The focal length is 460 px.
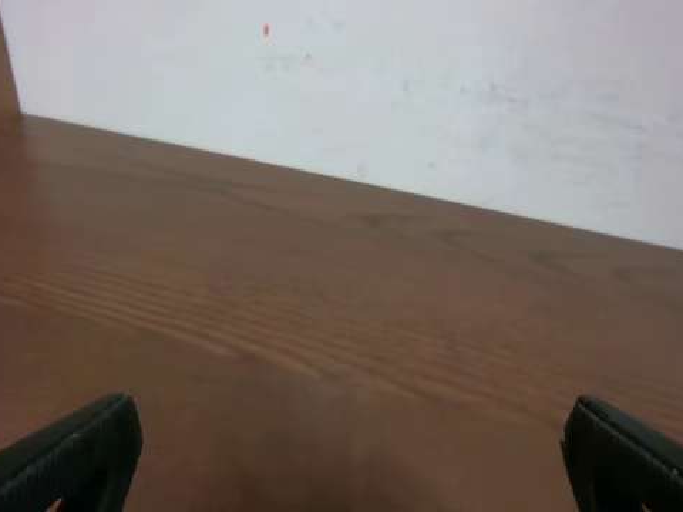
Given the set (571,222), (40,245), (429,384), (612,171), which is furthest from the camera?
(571,222)

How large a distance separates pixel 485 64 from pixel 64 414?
521 mm

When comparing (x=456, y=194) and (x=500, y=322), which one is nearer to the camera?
(x=500, y=322)

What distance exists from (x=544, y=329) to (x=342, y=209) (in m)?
0.260

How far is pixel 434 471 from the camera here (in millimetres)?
279

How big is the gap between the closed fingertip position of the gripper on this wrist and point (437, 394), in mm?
254

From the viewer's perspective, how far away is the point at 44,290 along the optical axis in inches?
14.38

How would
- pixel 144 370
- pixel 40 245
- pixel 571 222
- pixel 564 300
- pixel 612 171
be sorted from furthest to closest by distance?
pixel 571 222
pixel 612 171
pixel 564 300
pixel 40 245
pixel 144 370

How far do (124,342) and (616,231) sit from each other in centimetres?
58.6

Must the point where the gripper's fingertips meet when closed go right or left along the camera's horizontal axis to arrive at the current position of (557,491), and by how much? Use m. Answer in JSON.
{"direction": "right", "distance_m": 0.131}

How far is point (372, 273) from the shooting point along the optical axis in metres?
0.448

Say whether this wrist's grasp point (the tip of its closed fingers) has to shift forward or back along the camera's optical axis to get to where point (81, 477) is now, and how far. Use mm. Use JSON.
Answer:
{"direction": "back", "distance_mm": 17}

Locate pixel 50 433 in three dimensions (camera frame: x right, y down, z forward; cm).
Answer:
(-4.7, 2.8, 7.4)

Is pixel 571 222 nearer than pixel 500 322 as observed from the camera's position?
No

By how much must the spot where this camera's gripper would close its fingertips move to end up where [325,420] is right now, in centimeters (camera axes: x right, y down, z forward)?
(-1.1, 7.3, 20.4)

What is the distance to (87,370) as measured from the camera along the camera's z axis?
30.6 cm

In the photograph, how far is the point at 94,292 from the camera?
1.219ft

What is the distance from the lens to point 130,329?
0.342 m

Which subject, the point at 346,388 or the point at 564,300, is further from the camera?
the point at 564,300

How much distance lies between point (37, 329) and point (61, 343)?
0.025 meters

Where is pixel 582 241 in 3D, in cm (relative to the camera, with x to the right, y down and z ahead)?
(30.4, -1.9, 57.5)

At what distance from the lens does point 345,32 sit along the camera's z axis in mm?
536

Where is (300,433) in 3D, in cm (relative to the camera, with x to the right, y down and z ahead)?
(-2.5, 11.1, 28.8)

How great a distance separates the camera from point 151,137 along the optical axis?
0.647 metres

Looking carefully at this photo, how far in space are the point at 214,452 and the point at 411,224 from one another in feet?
1.158

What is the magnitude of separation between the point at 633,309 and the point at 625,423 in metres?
0.455

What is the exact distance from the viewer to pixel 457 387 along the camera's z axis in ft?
1.111
